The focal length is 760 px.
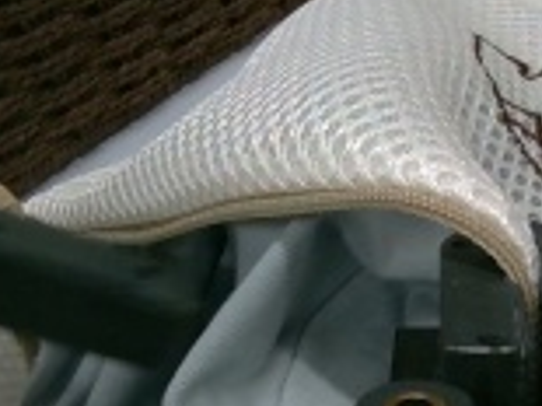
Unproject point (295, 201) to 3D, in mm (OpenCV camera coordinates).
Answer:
(4, 0, 117)

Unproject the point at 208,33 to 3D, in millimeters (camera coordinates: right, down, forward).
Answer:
(-23, -68, 323)

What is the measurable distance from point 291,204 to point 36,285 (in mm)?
39

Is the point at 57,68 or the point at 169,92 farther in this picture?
the point at 169,92

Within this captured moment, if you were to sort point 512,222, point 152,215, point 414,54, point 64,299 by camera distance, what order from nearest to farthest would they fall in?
point 512,222 < point 64,299 < point 152,215 < point 414,54

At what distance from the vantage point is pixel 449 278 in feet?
0.300

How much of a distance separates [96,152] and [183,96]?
42 mm

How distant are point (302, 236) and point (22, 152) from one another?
7.42 inches

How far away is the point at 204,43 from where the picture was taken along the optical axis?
32.4cm

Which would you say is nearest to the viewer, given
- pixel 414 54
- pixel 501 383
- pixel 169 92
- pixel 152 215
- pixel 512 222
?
pixel 501 383

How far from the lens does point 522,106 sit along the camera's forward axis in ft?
0.591

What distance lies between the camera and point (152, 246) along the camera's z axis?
0.142 m

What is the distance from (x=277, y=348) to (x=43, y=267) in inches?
1.71

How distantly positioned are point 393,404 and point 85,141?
0.826ft

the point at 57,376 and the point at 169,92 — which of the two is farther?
the point at 169,92

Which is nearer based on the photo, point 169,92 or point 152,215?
point 152,215

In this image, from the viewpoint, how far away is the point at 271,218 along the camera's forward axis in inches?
5.18

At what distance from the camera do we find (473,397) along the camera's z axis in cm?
7.5

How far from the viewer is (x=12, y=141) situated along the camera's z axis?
288 mm

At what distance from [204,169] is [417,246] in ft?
0.127

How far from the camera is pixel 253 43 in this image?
34.2 centimetres

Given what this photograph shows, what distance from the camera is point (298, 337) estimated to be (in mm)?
144

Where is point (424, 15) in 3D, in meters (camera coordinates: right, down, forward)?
(0.038, -0.046, 0.186)
